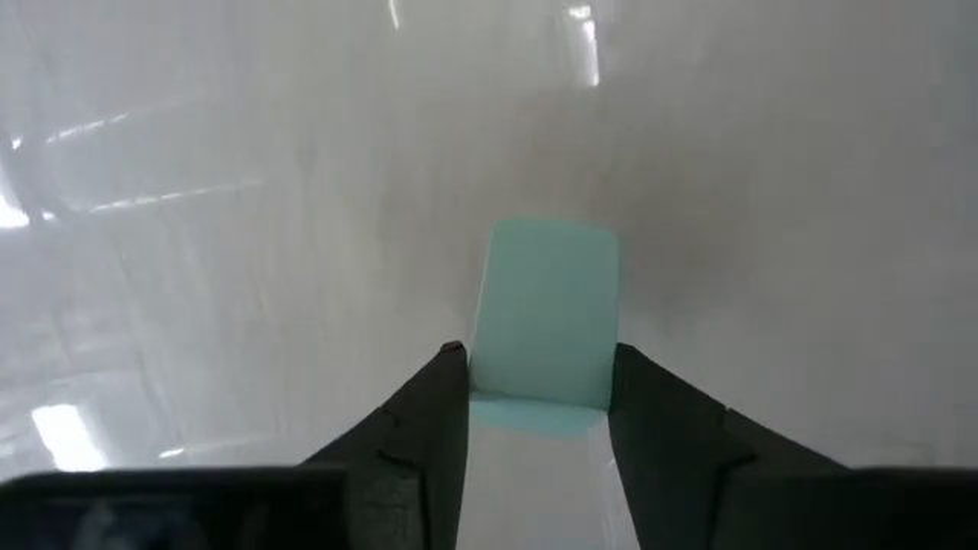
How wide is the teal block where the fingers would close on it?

2.9 centimetres

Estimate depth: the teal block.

10.0 centimetres

